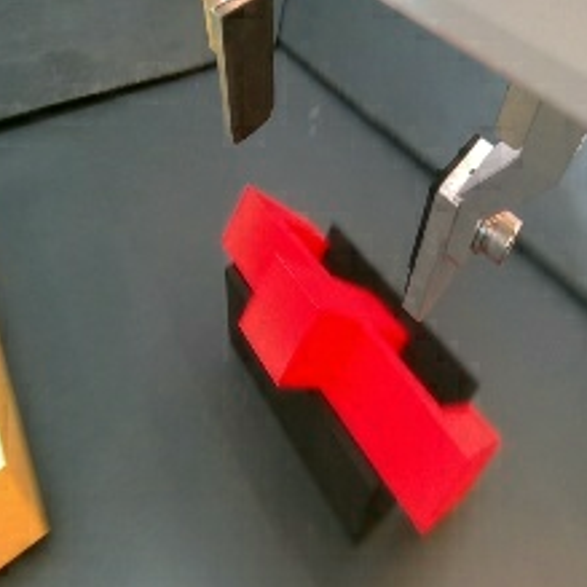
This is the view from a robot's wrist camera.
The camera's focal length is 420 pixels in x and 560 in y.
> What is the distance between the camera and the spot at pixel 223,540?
Approximately 20.6 centimetres.
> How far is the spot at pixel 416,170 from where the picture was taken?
Approximately 39.6 centimetres.
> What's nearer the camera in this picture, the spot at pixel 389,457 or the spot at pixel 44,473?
The spot at pixel 389,457.
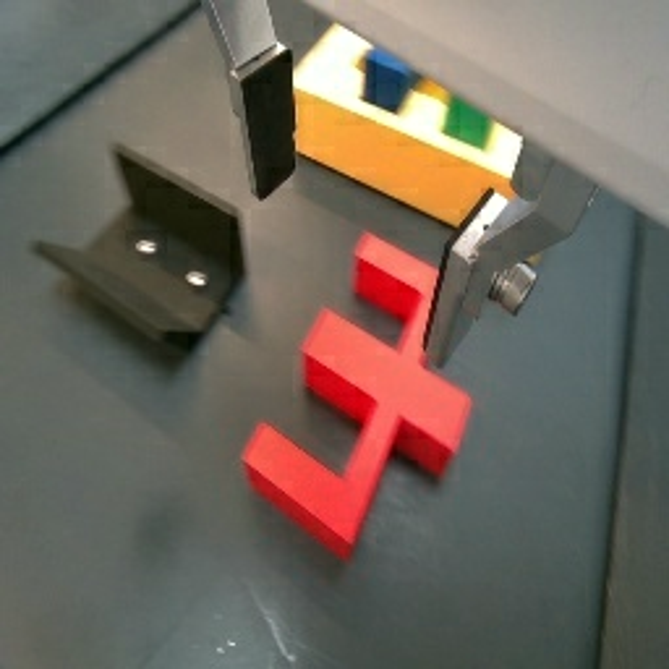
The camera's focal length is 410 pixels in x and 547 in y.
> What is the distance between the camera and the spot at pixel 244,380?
Approximately 27.9 centimetres.
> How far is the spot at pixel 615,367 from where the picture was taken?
Approximately 29.3 centimetres.
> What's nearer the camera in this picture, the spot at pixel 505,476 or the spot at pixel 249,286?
The spot at pixel 505,476.
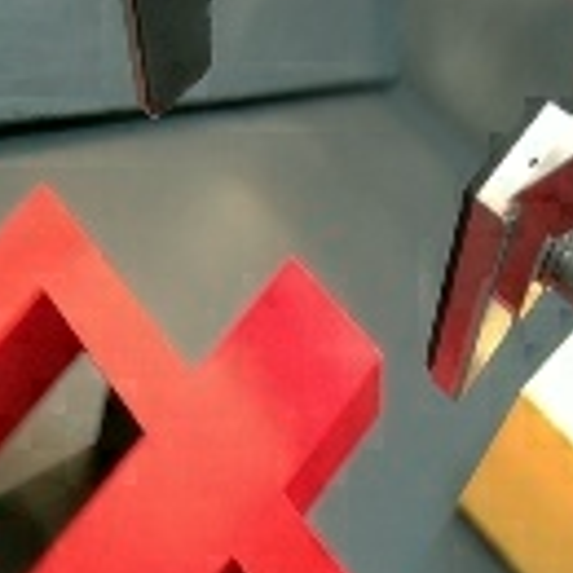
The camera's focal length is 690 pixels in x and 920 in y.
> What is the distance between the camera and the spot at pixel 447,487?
Approximately 29.4 centimetres.
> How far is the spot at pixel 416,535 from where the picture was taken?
Approximately 26.9 centimetres.
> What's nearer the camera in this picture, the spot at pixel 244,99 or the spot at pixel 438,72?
The spot at pixel 244,99.
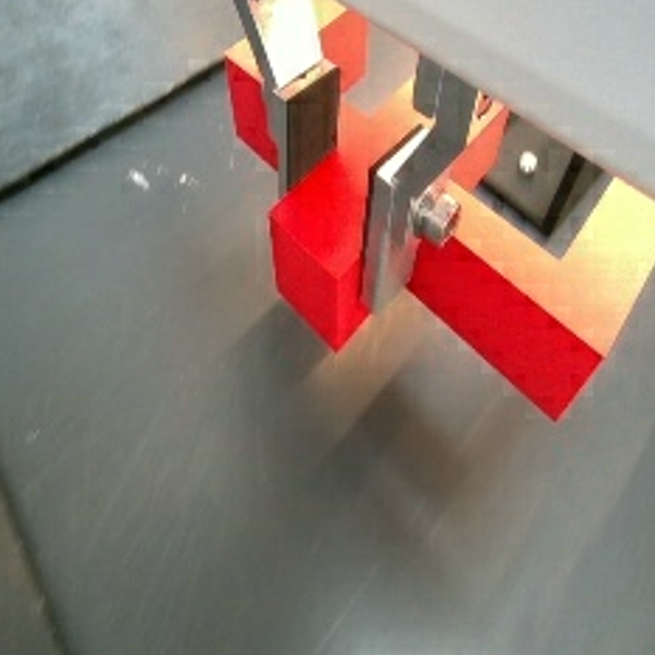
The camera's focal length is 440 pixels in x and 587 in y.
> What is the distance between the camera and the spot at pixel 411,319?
Approximately 23.1 centimetres.
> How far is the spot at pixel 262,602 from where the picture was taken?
Approximately 16.7 centimetres.
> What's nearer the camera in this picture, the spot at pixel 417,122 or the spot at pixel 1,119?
The spot at pixel 417,122.
